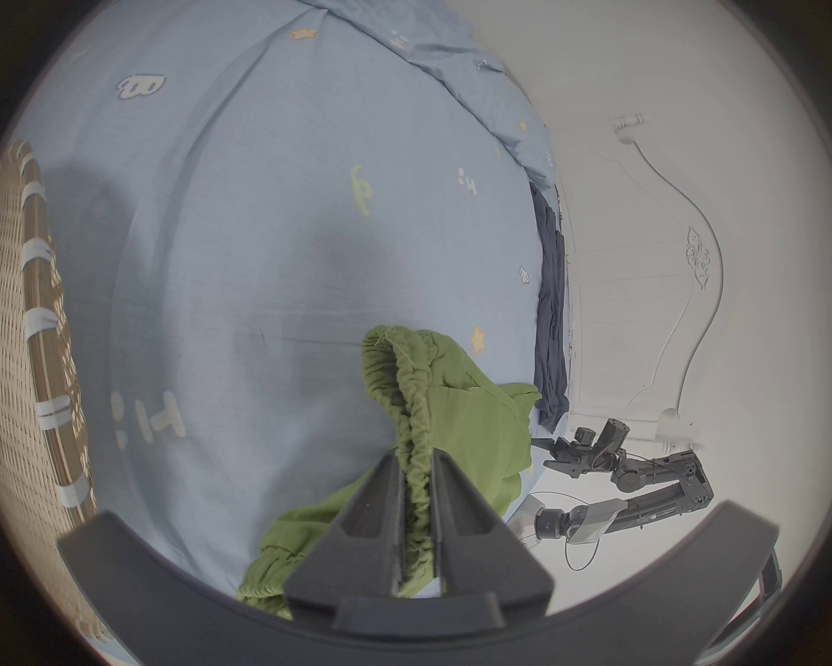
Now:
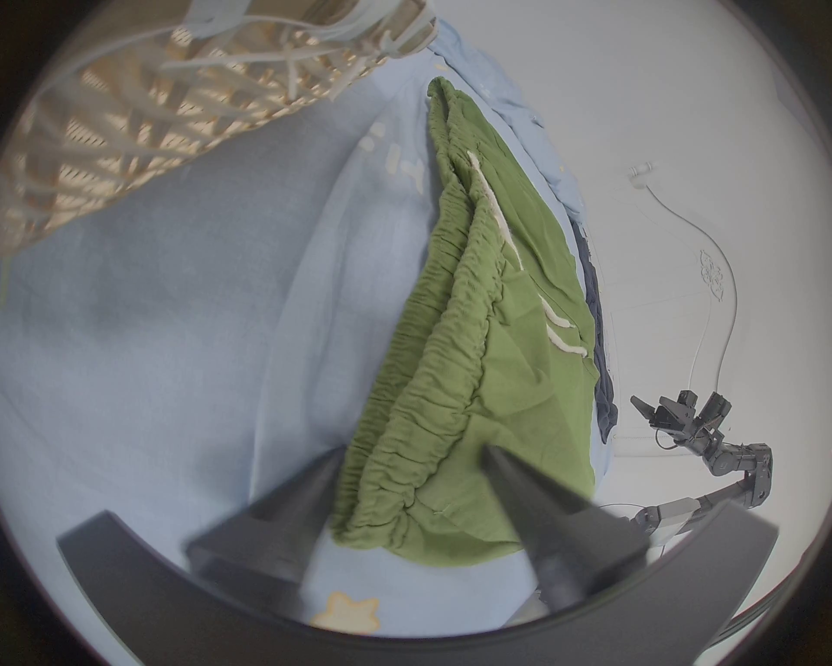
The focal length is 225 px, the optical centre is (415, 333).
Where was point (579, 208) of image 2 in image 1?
[547, 171]
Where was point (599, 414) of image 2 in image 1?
[542, 418]
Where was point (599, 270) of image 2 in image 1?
[569, 236]
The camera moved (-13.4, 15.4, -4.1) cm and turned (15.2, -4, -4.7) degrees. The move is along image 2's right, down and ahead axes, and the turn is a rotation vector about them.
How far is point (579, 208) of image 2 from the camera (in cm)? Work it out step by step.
In image 1: (547, 171)
Lens distortion: too large to triangulate
Estimated depth ≈ 64.7 cm
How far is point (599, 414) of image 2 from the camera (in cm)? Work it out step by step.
In image 1: (542, 418)
Lens distortion: too large to triangulate
Estimated depth ≈ 44.4 cm
